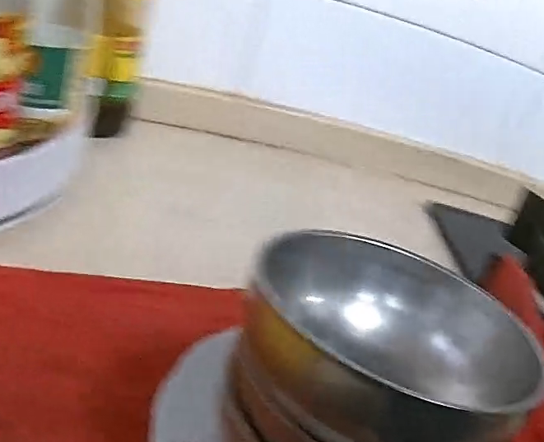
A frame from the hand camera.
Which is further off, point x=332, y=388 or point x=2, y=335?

As for point x=332, y=388 and point x=2, y=335, the farther away is point x=2, y=335.

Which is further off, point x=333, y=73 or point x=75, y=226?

As for point x=333, y=73 and point x=75, y=226, the farther away is point x=333, y=73.

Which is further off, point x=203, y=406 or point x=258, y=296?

As for point x=203, y=406 and point x=258, y=296, the farther away is point x=203, y=406.

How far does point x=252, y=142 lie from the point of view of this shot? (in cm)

The distance from the camera to point x=252, y=142 is 64.6 cm.

